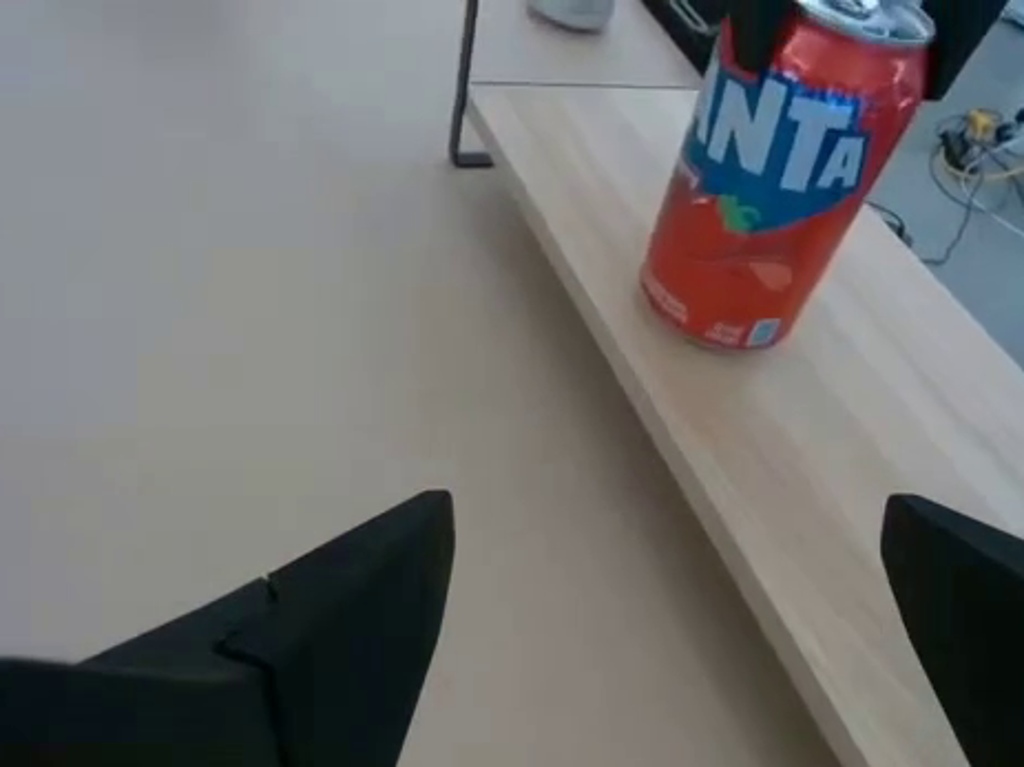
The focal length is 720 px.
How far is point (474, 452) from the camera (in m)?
0.28
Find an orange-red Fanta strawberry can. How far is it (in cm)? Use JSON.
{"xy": [814, 76], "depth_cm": 21.0}
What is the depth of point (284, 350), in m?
0.28
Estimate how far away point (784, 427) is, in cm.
26.7
